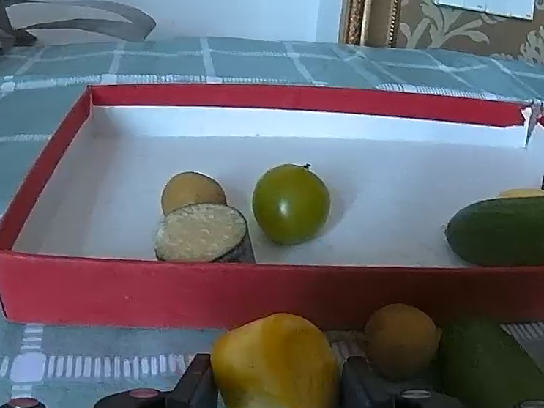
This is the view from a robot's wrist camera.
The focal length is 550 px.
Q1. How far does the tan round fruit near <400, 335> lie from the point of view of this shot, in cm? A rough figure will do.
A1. 18

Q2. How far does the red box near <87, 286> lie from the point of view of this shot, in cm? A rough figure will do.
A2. 18

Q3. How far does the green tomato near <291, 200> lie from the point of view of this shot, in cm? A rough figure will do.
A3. 24

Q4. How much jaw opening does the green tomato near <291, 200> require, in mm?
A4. 35

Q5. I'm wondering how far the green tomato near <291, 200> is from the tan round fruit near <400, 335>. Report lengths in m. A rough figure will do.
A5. 0.08

